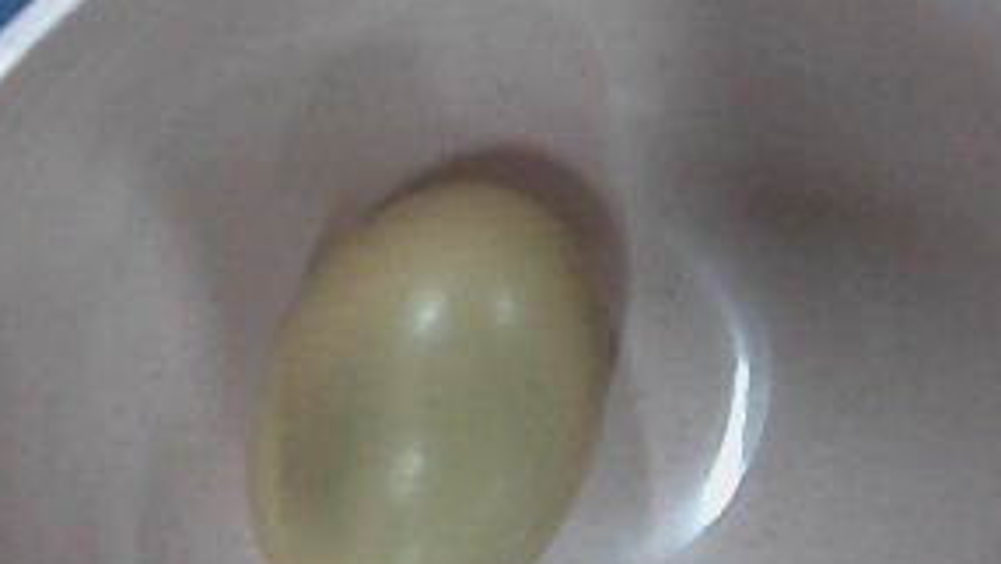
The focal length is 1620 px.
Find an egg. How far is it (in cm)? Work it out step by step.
Location: (435, 387)
Opposite edges: (273, 368), (589, 459)
Span in the image = sqrt((589 - 273)**2 + (459 - 368)**2) = 329 px
Actual span ~ 4.1 cm
Distance = focal length * actual span / span in the image = 1620 * 4.1 / 329 = 20.2 cm
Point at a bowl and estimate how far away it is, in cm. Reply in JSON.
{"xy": [957, 422], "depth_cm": 20.5}
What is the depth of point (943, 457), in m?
0.207
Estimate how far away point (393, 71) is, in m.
0.207
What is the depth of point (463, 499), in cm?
19.4
